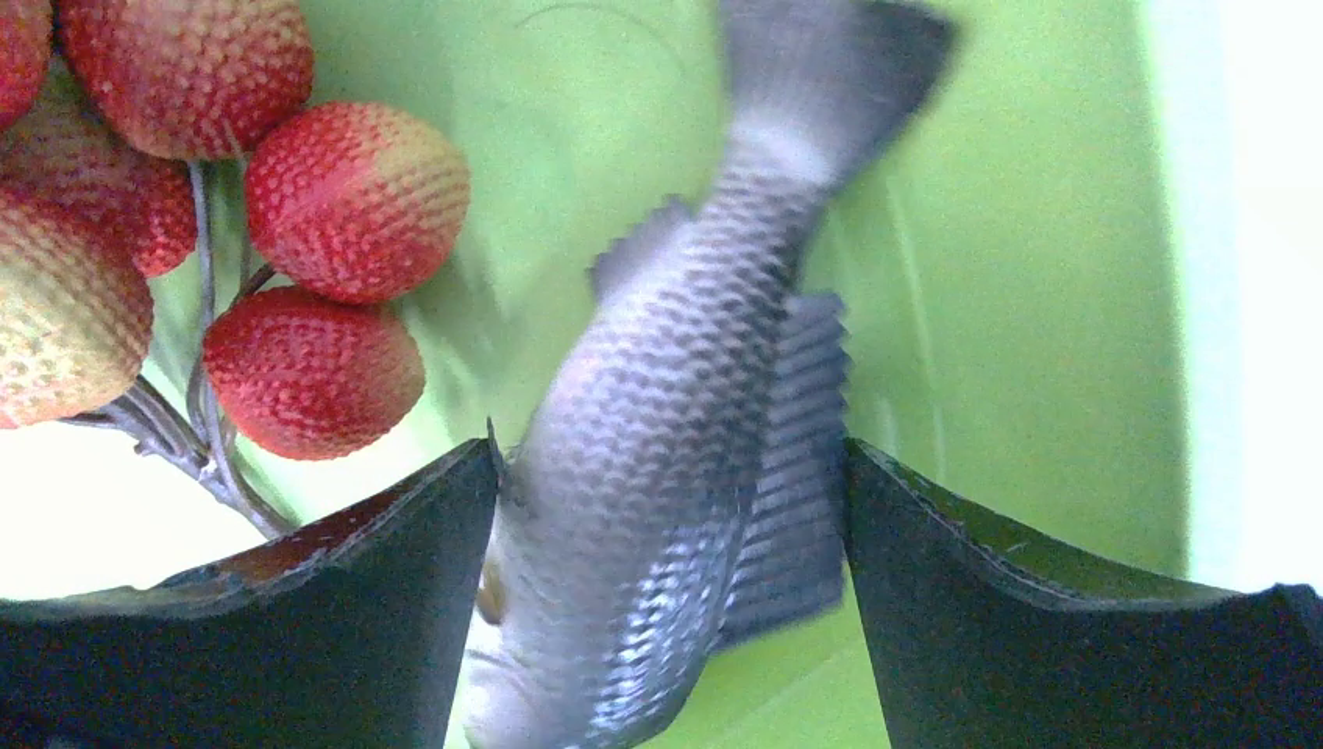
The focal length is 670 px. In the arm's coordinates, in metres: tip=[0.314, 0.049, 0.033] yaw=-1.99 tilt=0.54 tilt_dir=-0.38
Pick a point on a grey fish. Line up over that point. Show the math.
Grey fish: at (663, 550)
Where the gripper would land: (664, 454)
Gap right in the image ≈ 0.001 m
Gap up in the image ≈ -0.006 m
Image right, in the arm's axes = (cos(yaw), sin(yaw)) = (cos(-1.99), sin(-1.99)) = (-0.407, -0.913)
Image up, in the arm's axes = (-sin(yaw), cos(yaw)) = (0.913, -0.407)
Move = gap right × image right + gap up × image up = 0.001 × (-0.407, -0.913) + (-0.006) × (0.913, -0.407) = (-0.006, 0.002) m
Goal = tip + move = (0.314, 0.049) + (-0.006, 0.002) = (0.308, 0.051) m
Length of the move = √((-0.006)² + 0.002²) = 0.006 m
Lined up before the move (within 0.02 m)? 0.006 < 0.02, so yes
